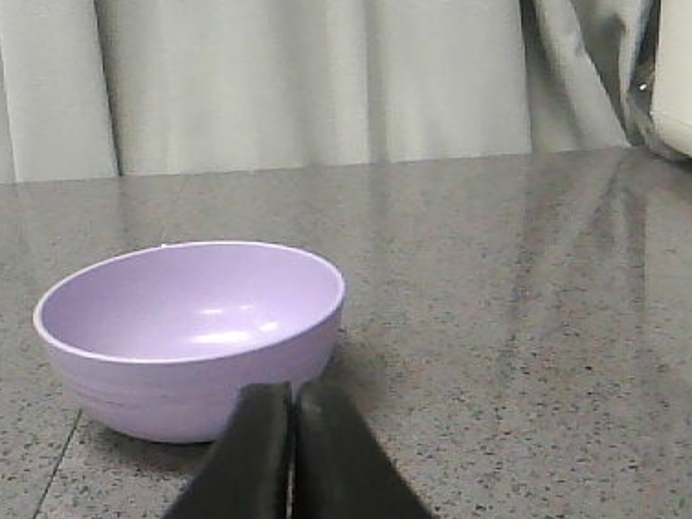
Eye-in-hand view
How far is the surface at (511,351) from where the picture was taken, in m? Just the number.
0.467

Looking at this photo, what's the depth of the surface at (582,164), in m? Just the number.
0.801

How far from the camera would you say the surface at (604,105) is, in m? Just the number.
0.845

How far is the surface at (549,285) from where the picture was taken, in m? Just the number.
0.547

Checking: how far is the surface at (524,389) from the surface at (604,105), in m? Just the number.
0.487

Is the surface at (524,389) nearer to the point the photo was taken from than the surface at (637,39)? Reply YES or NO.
YES

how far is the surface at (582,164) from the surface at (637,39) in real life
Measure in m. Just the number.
0.134

